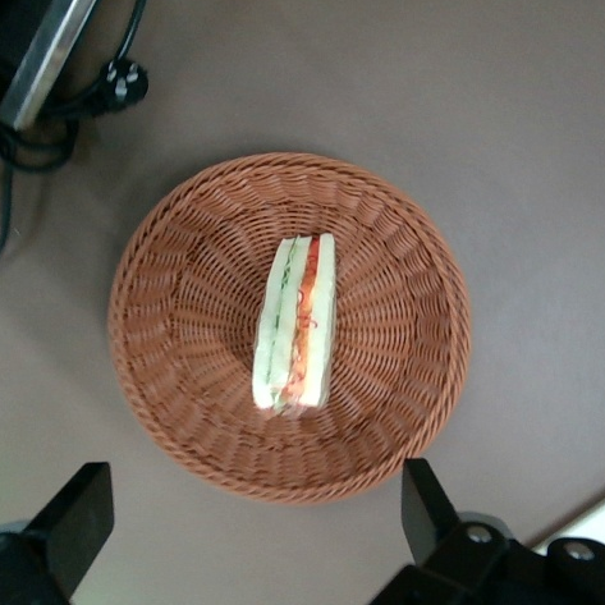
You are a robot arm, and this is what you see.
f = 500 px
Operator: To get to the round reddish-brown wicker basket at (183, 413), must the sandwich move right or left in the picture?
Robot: Left.
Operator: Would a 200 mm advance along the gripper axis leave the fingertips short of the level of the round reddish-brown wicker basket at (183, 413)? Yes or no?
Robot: Yes.
